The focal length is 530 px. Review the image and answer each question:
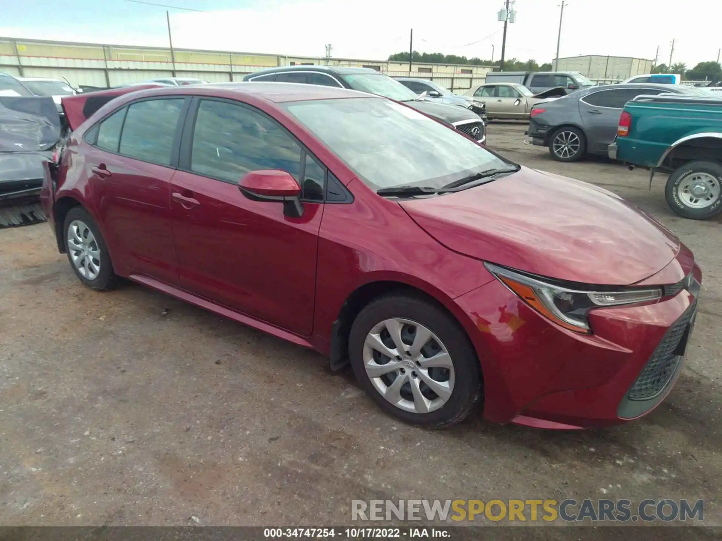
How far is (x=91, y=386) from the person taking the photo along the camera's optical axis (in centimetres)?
311

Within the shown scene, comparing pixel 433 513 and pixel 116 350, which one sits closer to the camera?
pixel 433 513

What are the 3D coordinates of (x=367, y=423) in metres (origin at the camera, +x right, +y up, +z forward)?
(0.03, -0.80, 2.78)

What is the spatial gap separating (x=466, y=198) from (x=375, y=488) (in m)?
1.50

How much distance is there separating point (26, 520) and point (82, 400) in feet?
2.85

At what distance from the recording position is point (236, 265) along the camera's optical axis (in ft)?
10.4

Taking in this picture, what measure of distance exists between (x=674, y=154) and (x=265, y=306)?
19.4 ft

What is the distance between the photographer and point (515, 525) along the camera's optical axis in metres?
2.16

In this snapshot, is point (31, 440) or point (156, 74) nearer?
point (31, 440)

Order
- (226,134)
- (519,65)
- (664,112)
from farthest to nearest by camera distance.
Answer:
1. (519,65)
2. (664,112)
3. (226,134)

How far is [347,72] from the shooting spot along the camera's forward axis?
10.0m

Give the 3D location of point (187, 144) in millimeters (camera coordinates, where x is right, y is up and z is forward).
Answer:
(-1120, 812, 3422)

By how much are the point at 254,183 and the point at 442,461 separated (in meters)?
1.65

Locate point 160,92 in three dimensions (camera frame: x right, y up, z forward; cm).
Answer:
(-143, 127, 378)

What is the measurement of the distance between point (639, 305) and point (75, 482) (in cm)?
259

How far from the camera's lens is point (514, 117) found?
18672 millimetres

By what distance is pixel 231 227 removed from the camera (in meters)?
3.12

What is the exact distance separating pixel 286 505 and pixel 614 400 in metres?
1.47

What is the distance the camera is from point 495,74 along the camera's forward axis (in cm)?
2169

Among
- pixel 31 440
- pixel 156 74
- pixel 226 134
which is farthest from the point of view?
pixel 156 74

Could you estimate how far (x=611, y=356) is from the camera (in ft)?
7.15

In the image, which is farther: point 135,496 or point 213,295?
point 213,295

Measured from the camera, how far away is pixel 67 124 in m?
7.70
